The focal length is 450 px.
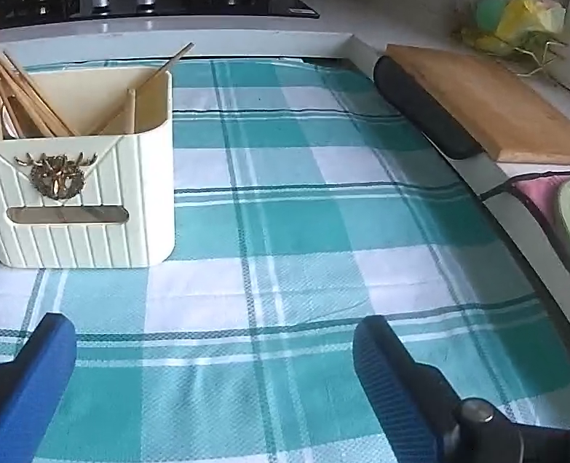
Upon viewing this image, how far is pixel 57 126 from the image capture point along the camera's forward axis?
34.0 centimetres

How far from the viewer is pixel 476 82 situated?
1.888 feet

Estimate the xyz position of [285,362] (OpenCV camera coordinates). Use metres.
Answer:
(0.002, 0.093, 0.309)

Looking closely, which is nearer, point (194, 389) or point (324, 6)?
point (194, 389)

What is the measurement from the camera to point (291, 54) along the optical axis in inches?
29.03

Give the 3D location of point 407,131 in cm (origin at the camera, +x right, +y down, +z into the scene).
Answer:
(17.3, -13.5, 59.6)

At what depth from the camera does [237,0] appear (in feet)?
2.76

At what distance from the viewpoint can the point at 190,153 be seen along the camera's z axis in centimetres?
48.8

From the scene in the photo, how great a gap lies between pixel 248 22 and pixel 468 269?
57.4 cm

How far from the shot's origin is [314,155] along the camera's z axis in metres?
0.52

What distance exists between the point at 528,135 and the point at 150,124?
419 mm

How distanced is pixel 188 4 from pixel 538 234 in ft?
2.47

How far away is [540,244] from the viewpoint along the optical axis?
373 millimetres

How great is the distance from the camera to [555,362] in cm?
32.7

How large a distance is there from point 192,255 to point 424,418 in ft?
1.03

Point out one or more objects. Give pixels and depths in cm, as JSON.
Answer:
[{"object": "wooden cutting board", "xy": [491, 111], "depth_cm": 50.1}, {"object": "teal checked tablecloth", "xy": [294, 247], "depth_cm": 39.8}, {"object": "cream ribbed utensil holder", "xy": [75, 184], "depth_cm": 28.4}]

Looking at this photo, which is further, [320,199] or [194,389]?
[320,199]

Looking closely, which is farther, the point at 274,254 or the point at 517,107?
the point at 517,107
